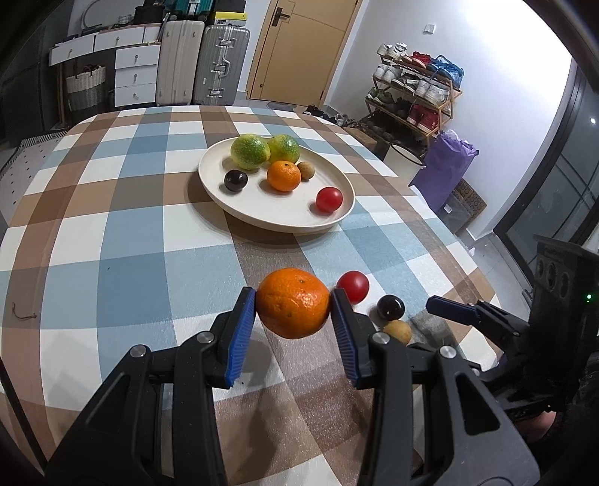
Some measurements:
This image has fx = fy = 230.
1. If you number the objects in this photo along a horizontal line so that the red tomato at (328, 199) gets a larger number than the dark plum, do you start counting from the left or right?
Left.
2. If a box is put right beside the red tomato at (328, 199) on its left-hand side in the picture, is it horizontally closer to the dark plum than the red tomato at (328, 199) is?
Yes.
